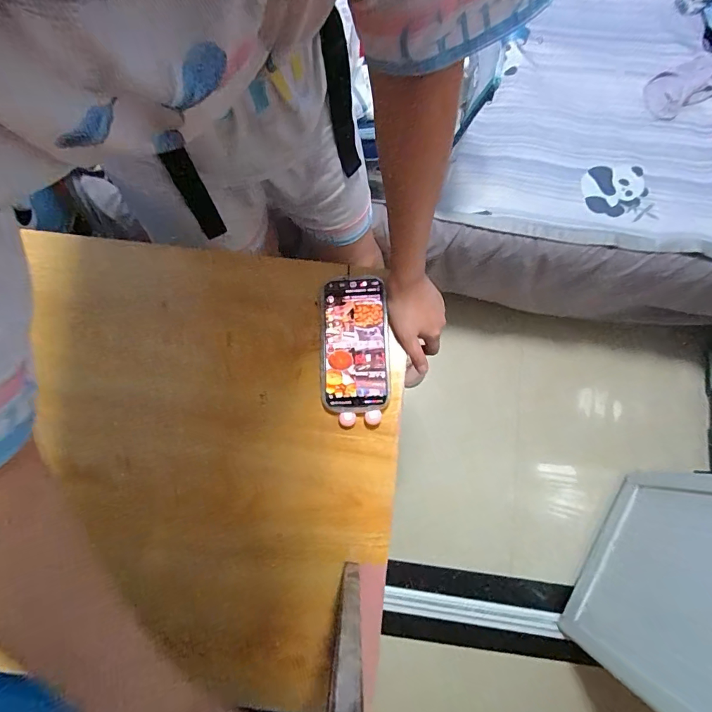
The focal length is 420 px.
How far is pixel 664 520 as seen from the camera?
1.140m

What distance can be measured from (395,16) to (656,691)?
141.0cm

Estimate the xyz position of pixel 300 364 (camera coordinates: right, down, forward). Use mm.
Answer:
(-70, 10, 525)

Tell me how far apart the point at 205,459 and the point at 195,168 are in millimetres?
362

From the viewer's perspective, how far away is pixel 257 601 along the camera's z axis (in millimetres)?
470

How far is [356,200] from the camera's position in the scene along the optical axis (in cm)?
69.8

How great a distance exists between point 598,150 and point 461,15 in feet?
3.321

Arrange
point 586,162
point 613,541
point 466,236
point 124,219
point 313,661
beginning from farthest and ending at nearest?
point 613,541 → point 586,162 → point 466,236 → point 124,219 → point 313,661

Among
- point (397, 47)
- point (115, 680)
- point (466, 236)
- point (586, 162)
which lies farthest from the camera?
point (586, 162)

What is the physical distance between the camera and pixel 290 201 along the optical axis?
0.664 m

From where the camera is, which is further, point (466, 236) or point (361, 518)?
point (466, 236)

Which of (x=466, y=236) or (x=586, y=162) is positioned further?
(x=586, y=162)

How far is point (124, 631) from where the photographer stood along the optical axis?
10.96 inches

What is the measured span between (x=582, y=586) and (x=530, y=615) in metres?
0.170

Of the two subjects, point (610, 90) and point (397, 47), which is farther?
point (610, 90)

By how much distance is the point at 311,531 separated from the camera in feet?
1.595

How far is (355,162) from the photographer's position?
0.642 meters

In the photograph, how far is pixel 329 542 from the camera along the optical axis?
1.576ft

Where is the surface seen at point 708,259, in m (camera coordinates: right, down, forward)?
(0.780, -0.214, 0.931)

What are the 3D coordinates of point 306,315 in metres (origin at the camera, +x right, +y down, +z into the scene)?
(-0.063, -0.051, 0.534)

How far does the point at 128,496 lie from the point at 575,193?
108.2cm

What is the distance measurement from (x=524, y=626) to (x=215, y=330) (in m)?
1.240

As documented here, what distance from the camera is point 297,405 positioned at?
0.519 meters
